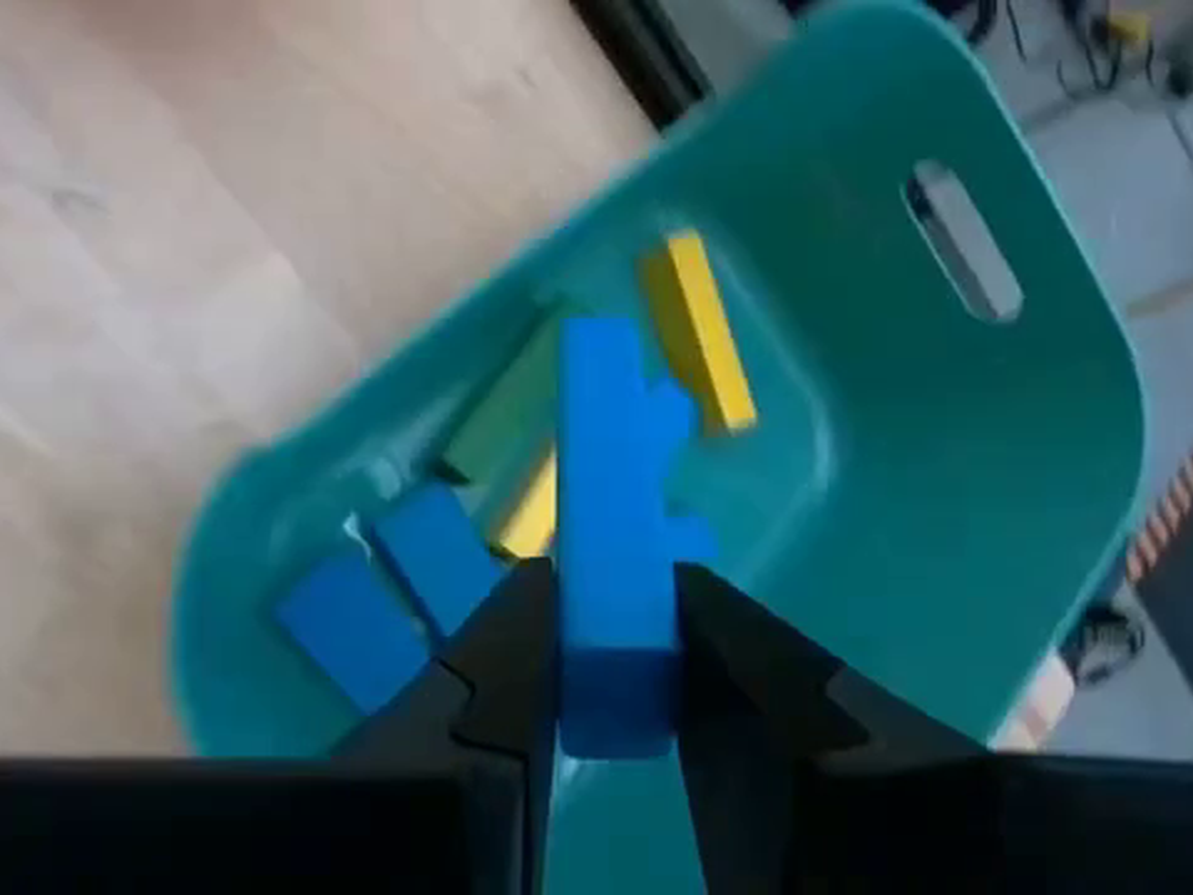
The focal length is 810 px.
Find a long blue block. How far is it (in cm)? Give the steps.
Pixel: (615, 550)
Edge pixels: (557, 538), (667, 537)
Size in the image = √((667 − 557)² + (538 − 537)²) = 110 px
Actual size ≈ 1.3 cm
Depth = focal length × actual size ÷ size in the image = 810 × 1.3 ÷ 110 = 9.6 cm
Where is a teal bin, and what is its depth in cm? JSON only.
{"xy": [918, 498], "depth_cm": 31.4}
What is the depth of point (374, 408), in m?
0.255
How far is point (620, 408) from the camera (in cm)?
12.0
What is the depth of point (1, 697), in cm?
22.9
